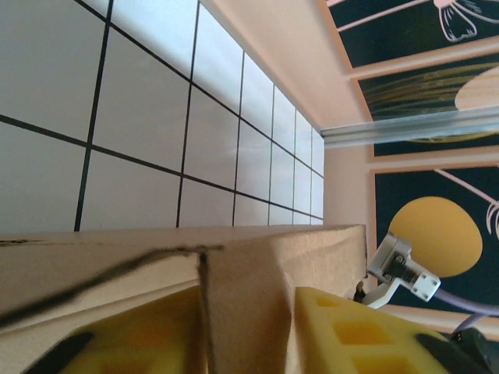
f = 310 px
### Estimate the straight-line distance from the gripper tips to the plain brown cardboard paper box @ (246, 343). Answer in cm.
2.1

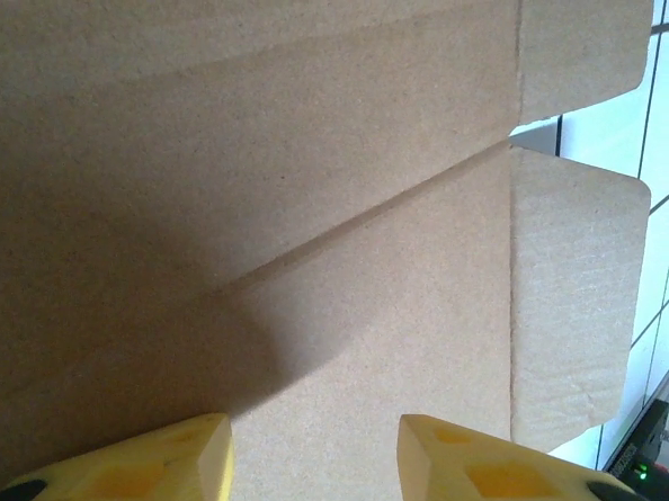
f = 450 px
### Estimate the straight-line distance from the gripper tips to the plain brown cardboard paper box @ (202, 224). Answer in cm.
4.9

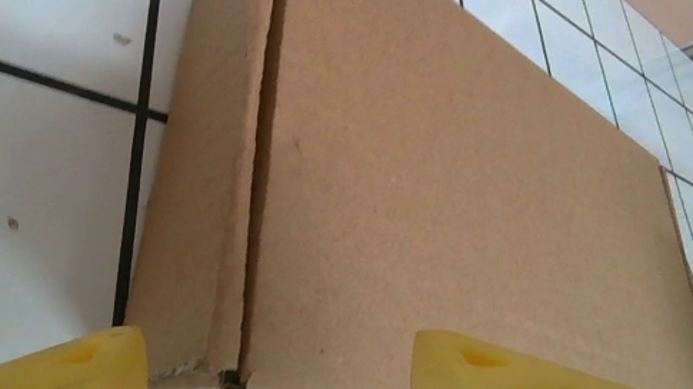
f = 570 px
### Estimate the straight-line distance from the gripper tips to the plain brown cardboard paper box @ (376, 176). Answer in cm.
7.8

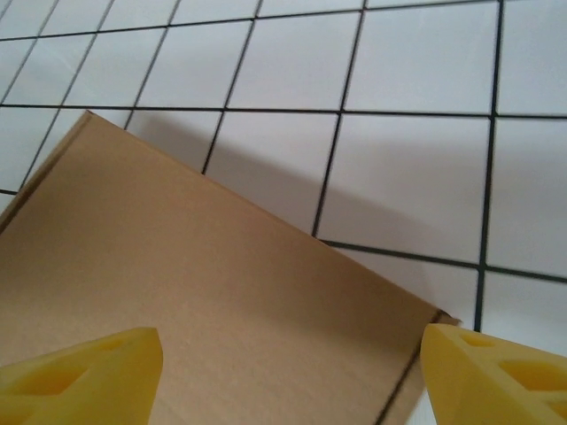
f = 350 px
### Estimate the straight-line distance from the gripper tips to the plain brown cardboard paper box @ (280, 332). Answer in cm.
8.7

